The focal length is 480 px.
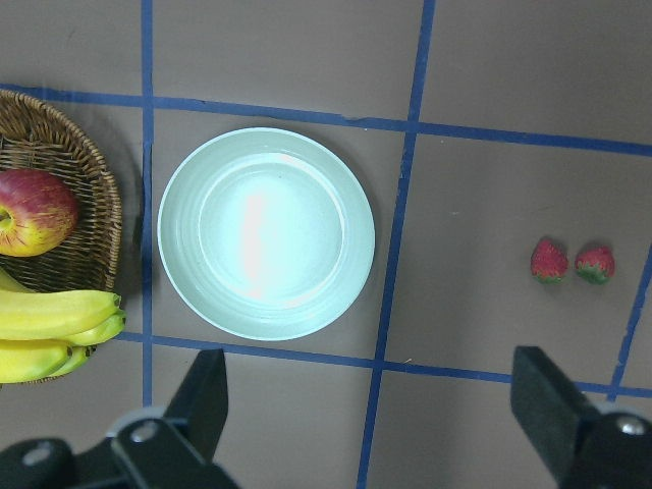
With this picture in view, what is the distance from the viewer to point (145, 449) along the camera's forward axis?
0.093 metres

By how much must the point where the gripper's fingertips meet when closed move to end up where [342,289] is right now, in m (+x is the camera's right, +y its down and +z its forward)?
(-0.003, 0.005, 0.289)

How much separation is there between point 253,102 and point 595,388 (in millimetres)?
438

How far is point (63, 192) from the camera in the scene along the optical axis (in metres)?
0.412

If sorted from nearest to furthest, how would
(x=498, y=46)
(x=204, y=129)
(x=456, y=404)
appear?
1. (x=498, y=46)
2. (x=204, y=129)
3. (x=456, y=404)

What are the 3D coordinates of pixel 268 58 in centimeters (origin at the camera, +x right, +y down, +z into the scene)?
(-5.7, -16.0, 41.3)

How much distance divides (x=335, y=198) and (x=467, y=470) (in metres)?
0.332

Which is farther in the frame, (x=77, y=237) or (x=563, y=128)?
(x=77, y=237)

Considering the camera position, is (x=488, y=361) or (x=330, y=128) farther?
(x=488, y=361)

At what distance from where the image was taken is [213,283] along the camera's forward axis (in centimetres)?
45.8

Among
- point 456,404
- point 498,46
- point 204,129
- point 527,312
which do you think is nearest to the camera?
point 498,46

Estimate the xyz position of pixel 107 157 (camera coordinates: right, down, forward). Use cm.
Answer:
(-21.1, -8.0, 44.3)

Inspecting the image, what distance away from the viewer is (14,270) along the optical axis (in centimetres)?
46.6

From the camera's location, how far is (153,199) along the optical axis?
451mm

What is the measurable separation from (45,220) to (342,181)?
25.0 cm

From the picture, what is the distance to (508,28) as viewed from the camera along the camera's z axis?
39.8cm

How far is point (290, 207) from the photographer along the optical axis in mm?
441

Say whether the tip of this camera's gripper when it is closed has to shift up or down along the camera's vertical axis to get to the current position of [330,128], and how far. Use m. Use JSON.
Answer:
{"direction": "up", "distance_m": 0.141}

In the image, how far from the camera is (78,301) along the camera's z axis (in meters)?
0.381

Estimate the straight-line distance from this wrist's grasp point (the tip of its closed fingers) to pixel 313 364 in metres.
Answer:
0.343

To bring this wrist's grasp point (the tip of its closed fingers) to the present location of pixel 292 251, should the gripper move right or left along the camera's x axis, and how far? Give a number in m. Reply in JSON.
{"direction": "left", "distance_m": 0.050}

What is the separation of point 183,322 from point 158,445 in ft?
1.341

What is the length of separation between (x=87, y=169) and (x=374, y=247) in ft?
0.892

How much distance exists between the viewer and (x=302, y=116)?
1.394 feet

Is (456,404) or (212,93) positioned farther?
(456,404)

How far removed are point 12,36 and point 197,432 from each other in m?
0.456

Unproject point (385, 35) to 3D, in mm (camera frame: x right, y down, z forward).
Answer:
(44, -176, 404)
